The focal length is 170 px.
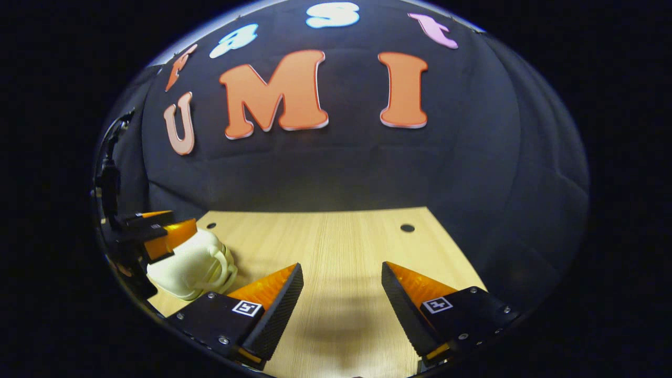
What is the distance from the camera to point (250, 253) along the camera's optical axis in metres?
0.474

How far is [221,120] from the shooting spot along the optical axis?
43.5 centimetres

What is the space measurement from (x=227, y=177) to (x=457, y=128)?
2.991 ft

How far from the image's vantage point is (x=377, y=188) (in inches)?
23.65

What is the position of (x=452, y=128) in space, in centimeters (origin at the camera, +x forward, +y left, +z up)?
(45.4, -40.9, 26.1)

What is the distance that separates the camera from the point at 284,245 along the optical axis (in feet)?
1.670

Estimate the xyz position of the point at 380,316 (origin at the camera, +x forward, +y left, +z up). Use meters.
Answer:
(0.261, -0.093, -0.299)

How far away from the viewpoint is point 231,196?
2.084 feet

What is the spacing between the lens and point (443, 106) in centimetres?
41.4

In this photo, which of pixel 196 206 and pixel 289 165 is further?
pixel 196 206

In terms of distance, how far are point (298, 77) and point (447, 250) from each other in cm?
74.0

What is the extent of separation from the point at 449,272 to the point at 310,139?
1.975 feet

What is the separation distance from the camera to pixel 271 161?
542 millimetres

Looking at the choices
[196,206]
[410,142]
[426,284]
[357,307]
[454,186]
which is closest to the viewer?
[426,284]

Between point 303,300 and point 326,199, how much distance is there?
1.349 ft

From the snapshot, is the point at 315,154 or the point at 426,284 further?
the point at 315,154

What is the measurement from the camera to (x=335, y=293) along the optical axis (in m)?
0.337

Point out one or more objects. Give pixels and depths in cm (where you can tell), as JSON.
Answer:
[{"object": "table", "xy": [341, 237], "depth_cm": 53.5}, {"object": "suitcase", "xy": [186, 264]}]
